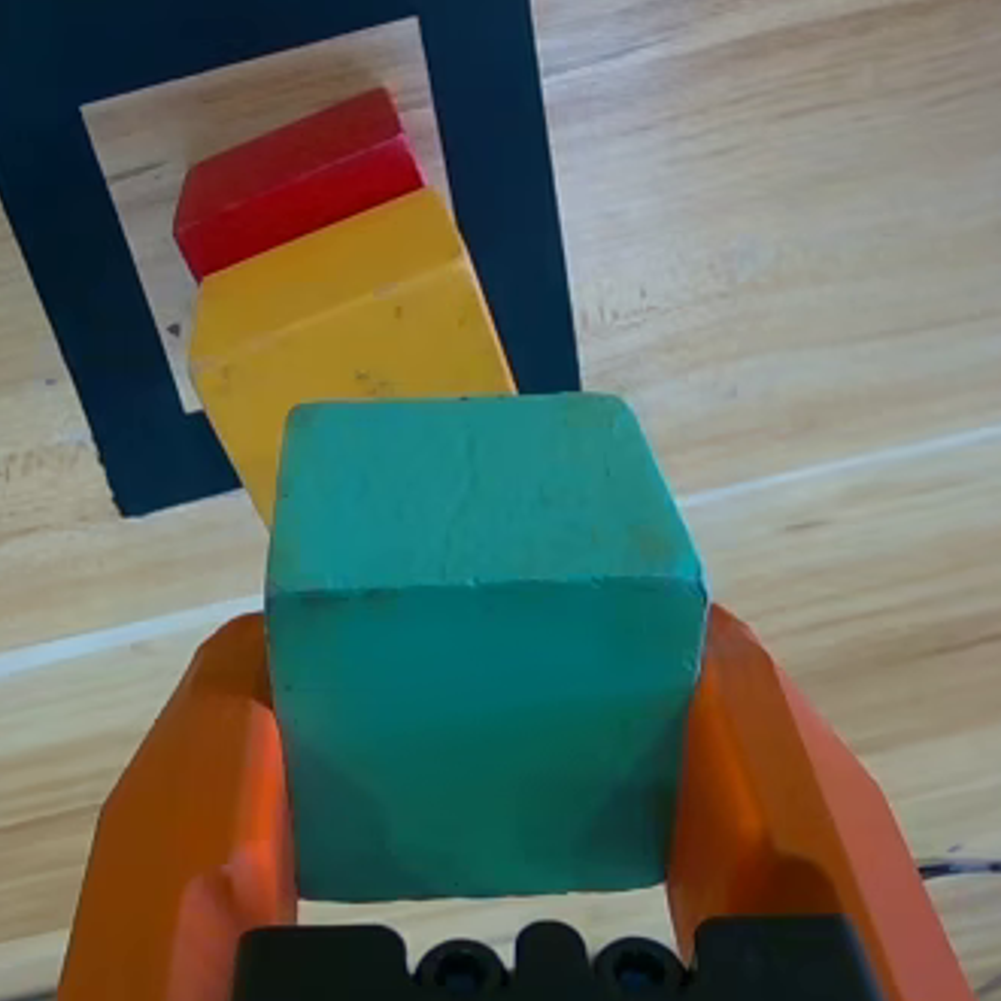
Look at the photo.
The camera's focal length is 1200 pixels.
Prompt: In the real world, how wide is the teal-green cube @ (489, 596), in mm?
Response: 39 mm.

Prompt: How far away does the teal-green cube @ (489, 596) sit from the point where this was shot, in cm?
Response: 10.6 cm.

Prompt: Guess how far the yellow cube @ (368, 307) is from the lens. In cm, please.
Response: 15.5 cm.

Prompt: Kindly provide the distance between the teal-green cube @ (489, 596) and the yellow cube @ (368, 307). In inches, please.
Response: 2.5 in.

